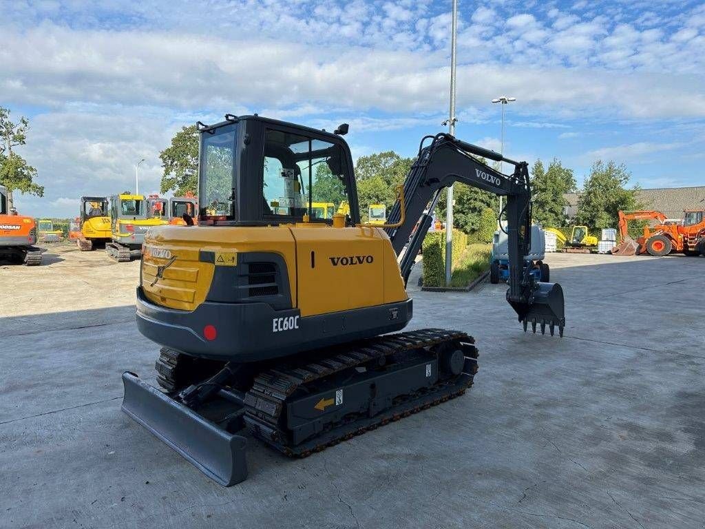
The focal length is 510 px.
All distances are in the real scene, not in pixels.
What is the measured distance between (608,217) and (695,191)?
130 feet

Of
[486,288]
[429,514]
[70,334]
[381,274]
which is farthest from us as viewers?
[486,288]

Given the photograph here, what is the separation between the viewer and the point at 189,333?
13.4ft

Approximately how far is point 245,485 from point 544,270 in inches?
510

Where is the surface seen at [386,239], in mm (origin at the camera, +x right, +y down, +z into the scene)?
(331, -244, 4961)

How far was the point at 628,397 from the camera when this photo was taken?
5.71 m

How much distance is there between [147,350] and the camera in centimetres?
771

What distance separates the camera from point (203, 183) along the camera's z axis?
4.95 m

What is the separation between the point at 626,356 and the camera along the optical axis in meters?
7.38

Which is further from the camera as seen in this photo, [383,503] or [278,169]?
[278,169]

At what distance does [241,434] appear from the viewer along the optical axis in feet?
15.4

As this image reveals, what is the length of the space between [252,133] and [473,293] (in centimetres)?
1040

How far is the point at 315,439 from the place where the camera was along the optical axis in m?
4.46

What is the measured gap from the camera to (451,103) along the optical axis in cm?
1457

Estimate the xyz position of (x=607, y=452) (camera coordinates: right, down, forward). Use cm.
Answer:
(219, 161, 438)

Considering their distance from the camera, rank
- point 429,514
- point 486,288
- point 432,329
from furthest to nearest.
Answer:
point 486,288 → point 432,329 → point 429,514

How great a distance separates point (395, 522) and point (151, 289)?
2882 millimetres

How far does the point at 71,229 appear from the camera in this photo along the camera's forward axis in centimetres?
3616

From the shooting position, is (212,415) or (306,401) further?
(212,415)

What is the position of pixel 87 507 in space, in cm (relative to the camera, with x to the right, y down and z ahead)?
(-187, 171, 361)

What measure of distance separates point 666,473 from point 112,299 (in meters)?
11.8

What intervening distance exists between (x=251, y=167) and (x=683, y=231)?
1153 inches

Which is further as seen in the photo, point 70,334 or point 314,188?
point 70,334
